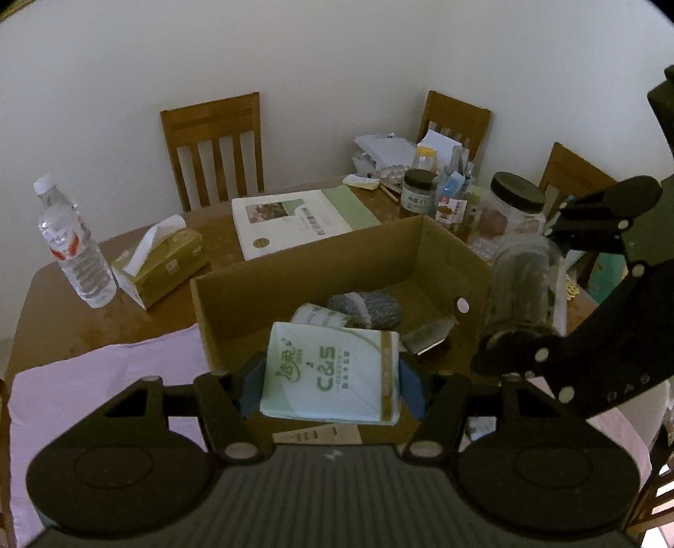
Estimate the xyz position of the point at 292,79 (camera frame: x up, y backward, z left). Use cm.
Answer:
(79.4, -102.2, 15.5)

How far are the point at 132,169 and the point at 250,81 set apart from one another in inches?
23.08

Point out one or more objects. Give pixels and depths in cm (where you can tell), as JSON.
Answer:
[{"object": "grey scourer", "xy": [364, 310], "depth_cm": 33.4}, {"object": "pink cloth", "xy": [101, 379], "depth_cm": 29.1}, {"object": "open cardboard box", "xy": [295, 269], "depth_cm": 33.8}, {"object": "water bottle", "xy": [73, 248]}, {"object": "tissue box", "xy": [162, 259], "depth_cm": 37.7}]

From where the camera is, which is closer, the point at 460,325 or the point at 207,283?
the point at 207,283

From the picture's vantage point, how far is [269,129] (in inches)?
44.62

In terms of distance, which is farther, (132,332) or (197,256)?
(197,256)

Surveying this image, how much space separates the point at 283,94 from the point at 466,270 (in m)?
1.075

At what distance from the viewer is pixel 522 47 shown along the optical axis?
832 millimetres

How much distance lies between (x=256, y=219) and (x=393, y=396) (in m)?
0.438

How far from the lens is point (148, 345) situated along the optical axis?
1.105ft

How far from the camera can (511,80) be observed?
3.156ft

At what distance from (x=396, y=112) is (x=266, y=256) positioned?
4.046 feet

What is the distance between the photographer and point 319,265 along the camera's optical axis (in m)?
0.346

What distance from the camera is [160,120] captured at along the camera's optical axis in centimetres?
94.8

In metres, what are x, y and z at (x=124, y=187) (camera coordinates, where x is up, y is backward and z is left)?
(0.402, -1.050, 0.865)

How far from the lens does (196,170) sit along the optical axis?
1098 mm

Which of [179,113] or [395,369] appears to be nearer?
[395,369]

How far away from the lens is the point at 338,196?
0.582 meters
